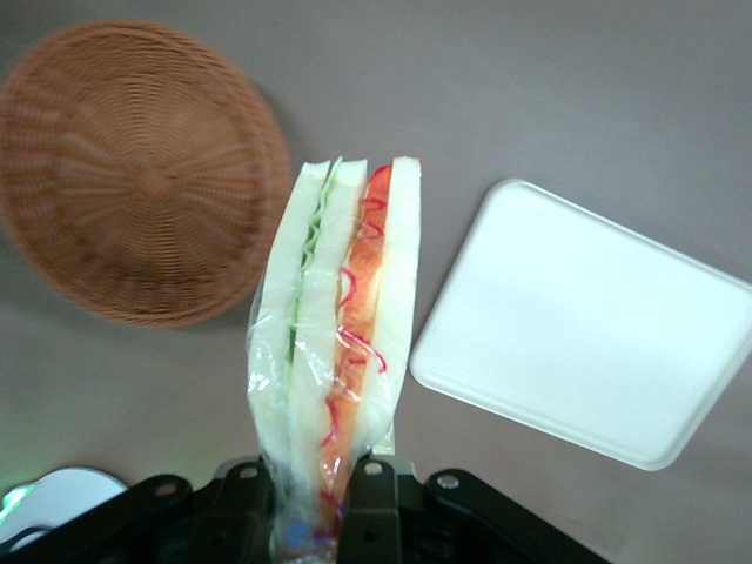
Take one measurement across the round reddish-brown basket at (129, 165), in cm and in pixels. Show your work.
True size ≈ 29.0 cm
Opposite edges: (145, 22), (145, 324)
Apparent size = 324 - 22 = 302 px
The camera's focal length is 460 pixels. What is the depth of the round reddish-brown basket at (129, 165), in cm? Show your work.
Distance = focal length * true size / apparent size = 460 * 29.0 / 302 = 44.2 cm
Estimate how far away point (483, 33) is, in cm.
46.7
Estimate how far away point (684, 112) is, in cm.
49.0
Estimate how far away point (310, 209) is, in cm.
17.1
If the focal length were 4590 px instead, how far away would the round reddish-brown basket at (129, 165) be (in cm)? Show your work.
Distance = focal length * true size / apparent size = 4590 * 29.0 / 302 = 440.8 cm
